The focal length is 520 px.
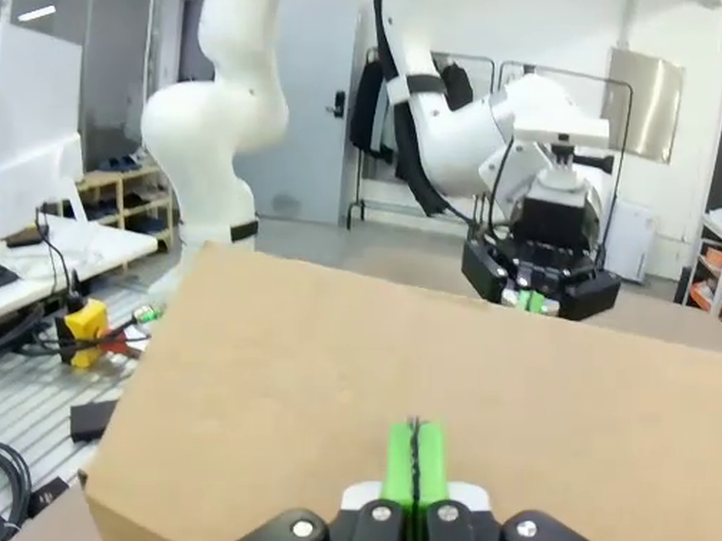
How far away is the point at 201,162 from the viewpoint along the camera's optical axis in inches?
24.83

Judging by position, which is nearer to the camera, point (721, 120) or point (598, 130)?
point (598, 130)

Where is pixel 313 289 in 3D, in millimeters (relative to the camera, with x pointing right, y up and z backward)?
(-19, -8, -206)

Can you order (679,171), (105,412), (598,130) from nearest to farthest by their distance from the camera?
(598,130) → (105,412) → (679,171)

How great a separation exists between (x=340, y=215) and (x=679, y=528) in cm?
402.5

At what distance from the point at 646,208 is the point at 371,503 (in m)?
3.954

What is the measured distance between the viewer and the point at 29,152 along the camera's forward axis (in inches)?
32.62

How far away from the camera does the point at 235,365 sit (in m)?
0.189

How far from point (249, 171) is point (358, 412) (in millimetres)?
4151

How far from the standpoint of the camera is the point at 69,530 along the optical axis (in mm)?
257

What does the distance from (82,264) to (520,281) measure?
0.852 metres

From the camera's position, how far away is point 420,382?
17.8 cm

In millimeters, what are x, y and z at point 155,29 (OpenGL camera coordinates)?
(-1502, 1772, -3245)

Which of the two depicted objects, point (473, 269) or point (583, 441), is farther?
point (473, 269)

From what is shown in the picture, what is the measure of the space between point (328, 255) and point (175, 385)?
329.0 cm

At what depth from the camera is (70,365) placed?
0.683m

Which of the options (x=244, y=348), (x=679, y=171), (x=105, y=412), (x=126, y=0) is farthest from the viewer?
(x=679, y=171)

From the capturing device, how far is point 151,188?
3.403 m

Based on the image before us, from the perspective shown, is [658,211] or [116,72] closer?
[116,72]

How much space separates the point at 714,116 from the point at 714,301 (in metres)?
1.763

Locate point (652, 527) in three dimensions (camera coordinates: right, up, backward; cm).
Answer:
(9.4, -8.2, -13.1)

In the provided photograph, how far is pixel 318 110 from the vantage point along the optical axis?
383.7 centimetres

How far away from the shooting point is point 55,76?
0.948 metres
